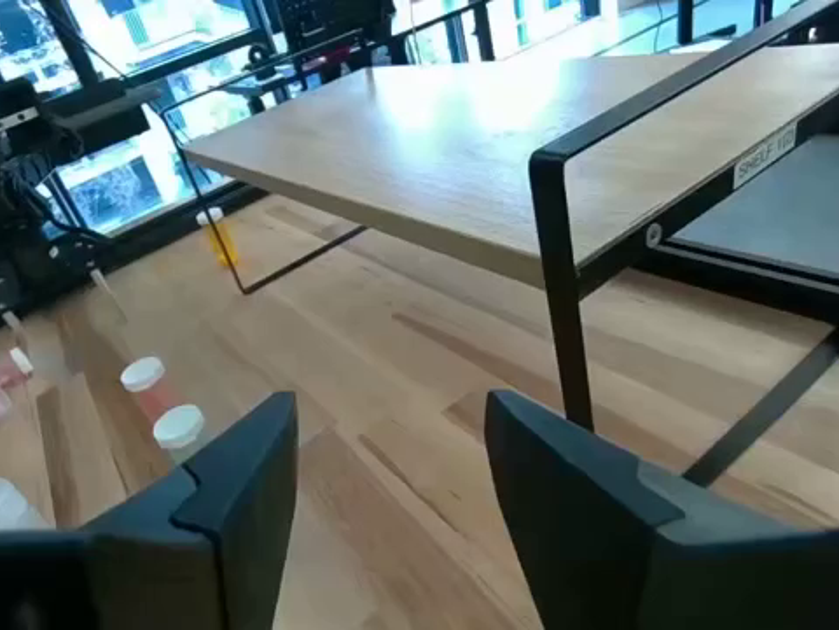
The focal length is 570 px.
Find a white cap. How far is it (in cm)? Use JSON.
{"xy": [179, 427], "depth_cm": 29.3}
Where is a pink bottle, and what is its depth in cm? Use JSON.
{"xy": [144, 377], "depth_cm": 34.9}
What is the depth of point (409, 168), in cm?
26.6
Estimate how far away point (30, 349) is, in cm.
58.5
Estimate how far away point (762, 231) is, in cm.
38.1
